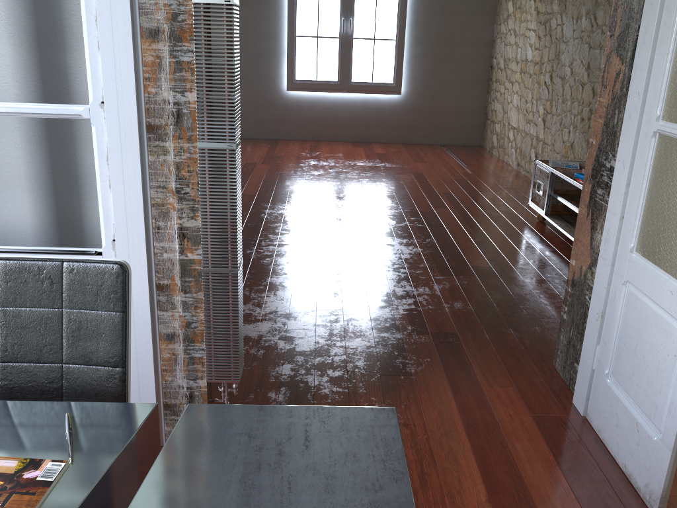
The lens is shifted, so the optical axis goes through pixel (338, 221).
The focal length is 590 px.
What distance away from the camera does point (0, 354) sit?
50.6 inches

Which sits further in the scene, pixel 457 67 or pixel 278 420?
pixel 457 67

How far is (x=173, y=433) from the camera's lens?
113 cm

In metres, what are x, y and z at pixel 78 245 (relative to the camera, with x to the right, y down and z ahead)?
(-0.98, 0.09, 2.21)

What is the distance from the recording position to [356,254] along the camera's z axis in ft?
13.0

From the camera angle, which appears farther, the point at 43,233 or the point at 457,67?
the point at 457,67

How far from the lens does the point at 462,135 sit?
8.38m

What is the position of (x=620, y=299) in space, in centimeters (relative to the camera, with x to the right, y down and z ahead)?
(101, 28, 209)

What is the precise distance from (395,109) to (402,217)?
3742mm

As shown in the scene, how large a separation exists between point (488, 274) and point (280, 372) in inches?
67.3

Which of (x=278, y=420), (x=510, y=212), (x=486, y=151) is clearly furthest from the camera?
(x=486, y=151)

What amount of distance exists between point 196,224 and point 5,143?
0.85 metres

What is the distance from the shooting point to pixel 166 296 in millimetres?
1891

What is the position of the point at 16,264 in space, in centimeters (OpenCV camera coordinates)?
(-70, 9, 128)

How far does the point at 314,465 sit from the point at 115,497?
14.6 inches

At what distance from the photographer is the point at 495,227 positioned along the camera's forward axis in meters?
4.68

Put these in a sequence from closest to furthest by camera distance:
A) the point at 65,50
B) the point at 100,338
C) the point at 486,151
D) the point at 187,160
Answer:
the point at 100,338
the point at 187,160
the point at 65,50
the point at 486,151

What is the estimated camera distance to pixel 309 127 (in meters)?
8.29

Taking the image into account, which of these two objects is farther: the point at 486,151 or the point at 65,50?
the point at 486,151

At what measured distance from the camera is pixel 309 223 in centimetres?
462

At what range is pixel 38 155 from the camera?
2109mm

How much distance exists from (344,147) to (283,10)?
78.4 inches

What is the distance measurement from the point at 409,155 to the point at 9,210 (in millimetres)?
5782
